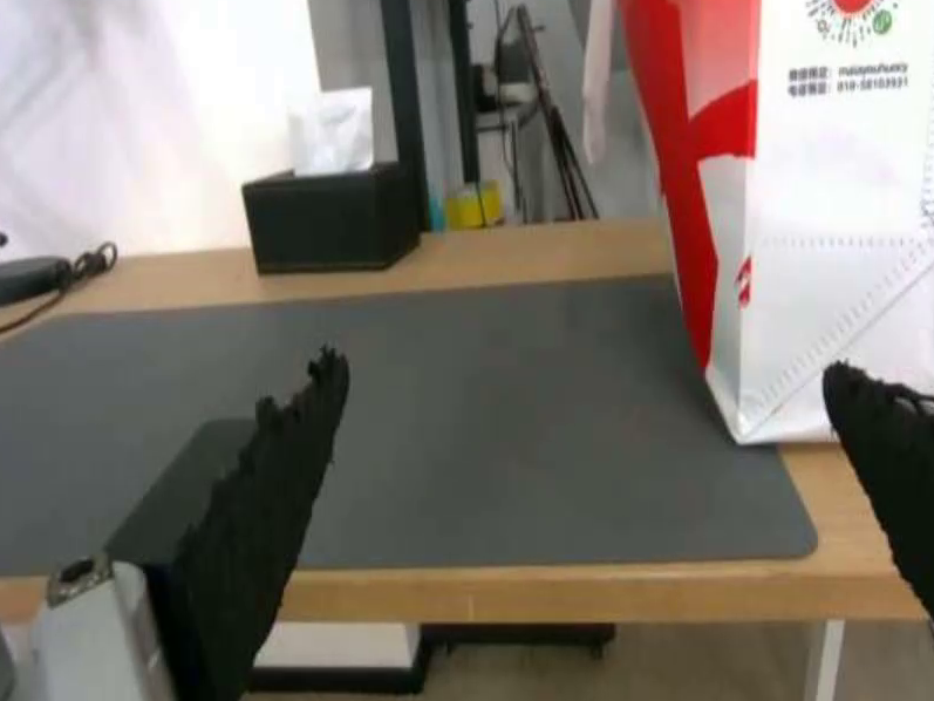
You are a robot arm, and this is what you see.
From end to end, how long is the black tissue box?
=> 22.7 cm.
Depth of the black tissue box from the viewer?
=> 76.0 cm.
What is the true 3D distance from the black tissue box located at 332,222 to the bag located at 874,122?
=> 64.4 cm.
